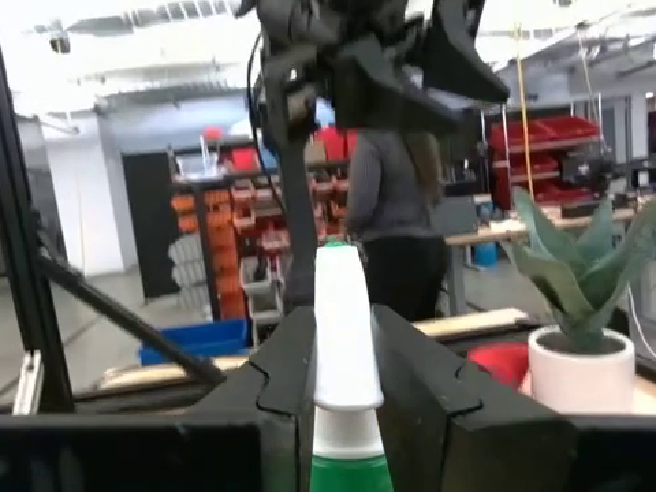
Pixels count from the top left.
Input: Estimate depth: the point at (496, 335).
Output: Approx. 68.2 centimetres.
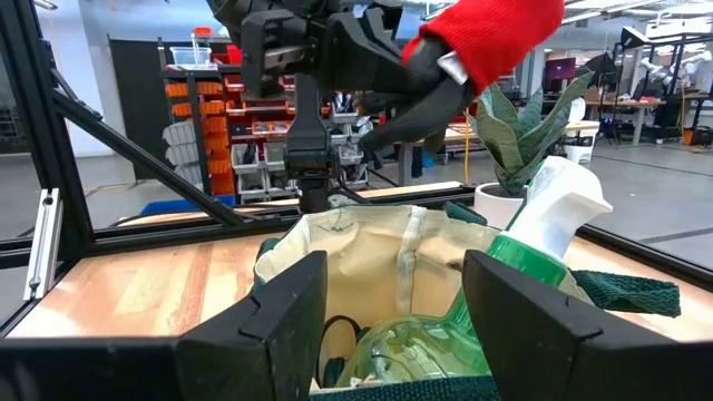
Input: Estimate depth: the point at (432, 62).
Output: Approx. 25.9 centimetres.
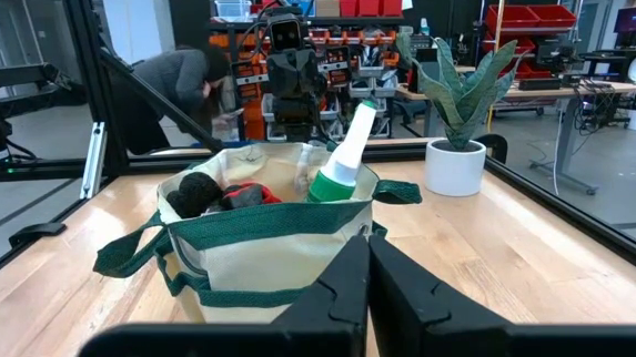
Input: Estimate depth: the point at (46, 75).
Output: Approx. 79.1 centimetres.
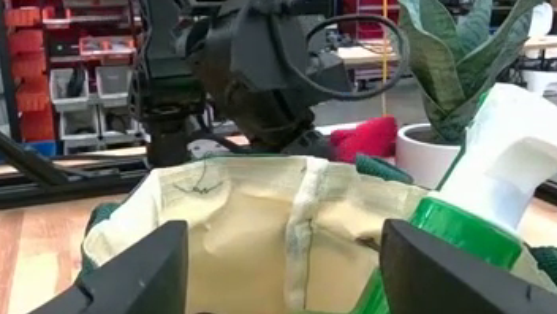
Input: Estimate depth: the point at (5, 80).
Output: Approx. 230.8 centimetres.
